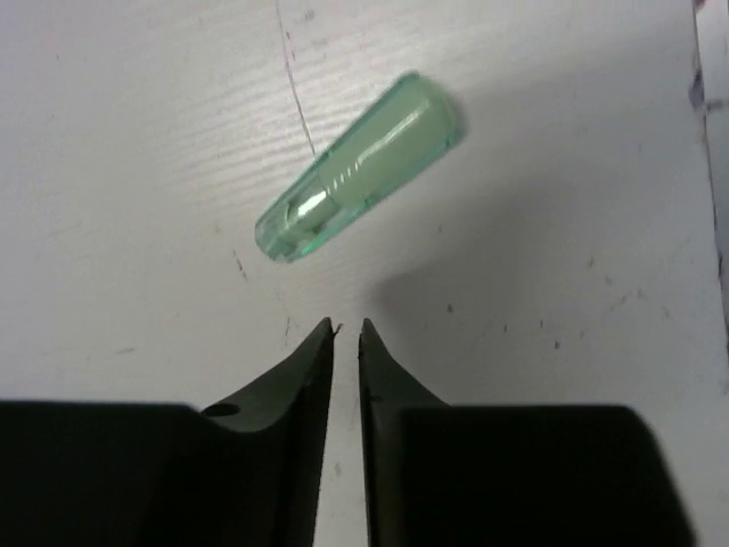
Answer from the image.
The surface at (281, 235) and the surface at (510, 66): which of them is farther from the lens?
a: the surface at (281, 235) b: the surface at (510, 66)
a: the surface at (281, 235)
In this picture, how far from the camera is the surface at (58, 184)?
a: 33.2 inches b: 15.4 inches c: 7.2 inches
c: 7.2 inches
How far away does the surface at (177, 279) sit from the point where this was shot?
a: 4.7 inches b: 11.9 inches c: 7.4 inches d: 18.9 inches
c: 7.4 inches
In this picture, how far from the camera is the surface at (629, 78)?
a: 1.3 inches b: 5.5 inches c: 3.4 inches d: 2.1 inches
b: 5.5 inches
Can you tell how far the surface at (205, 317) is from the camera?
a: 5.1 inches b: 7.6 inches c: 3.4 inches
b: 7.6 inches
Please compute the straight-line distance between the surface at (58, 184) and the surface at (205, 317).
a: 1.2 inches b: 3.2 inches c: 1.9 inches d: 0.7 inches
b: 3.2 inches
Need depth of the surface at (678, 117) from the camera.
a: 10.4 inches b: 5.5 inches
b: 5.5 inches
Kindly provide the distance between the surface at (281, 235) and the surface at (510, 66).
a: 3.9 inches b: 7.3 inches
a: 3.9 inches
